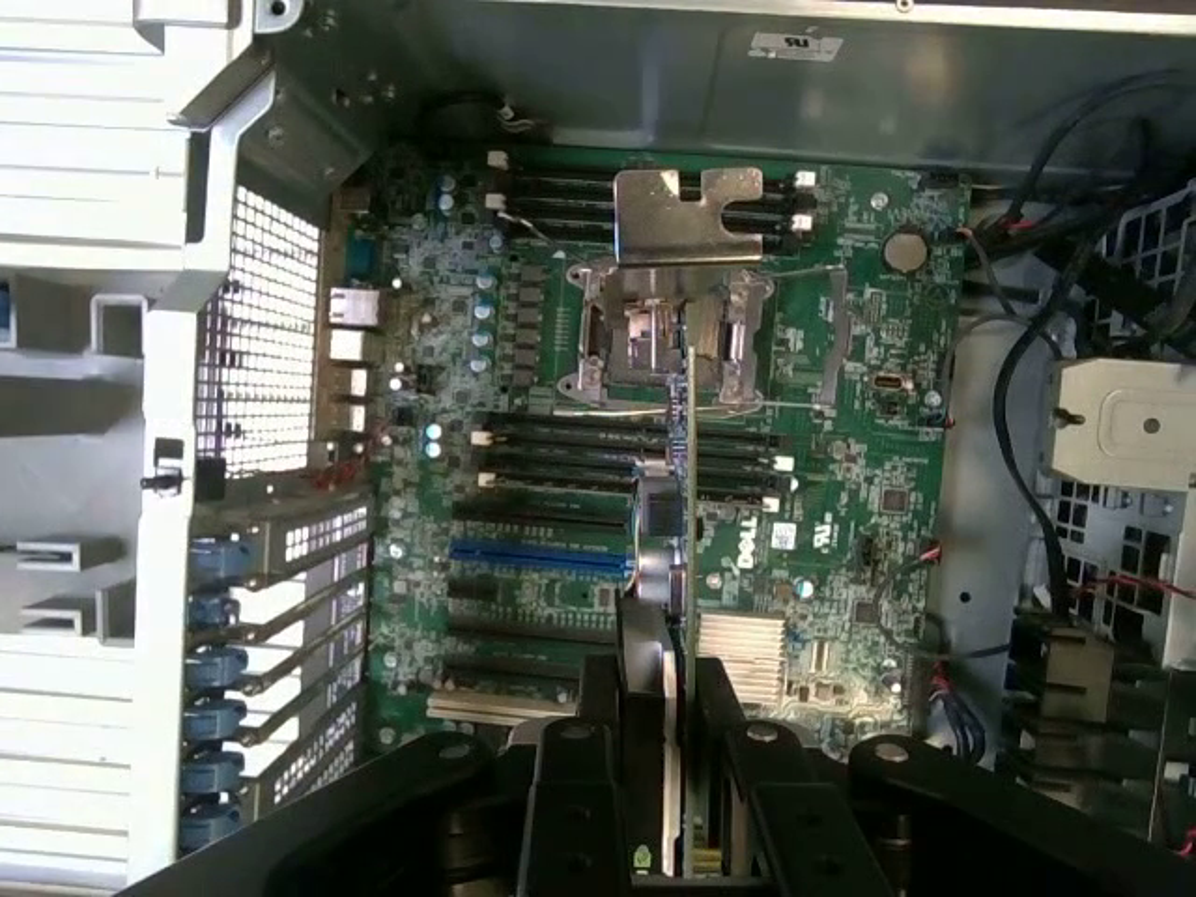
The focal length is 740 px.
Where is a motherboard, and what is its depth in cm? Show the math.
Location: (529, 355)
Opposite edges: (374, 446), (941, 455)
Apparent span = sqrt((941 - 374)**2 + (455 - 446)**2) = 567 px
Physical span ~ 28.4 cm
Distance = focal length * physical span / apparent span = 740 * 28.4 / 567 = 37.1 cm
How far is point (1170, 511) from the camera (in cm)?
28.2
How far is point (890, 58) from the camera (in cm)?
25.1
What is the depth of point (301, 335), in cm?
32.8
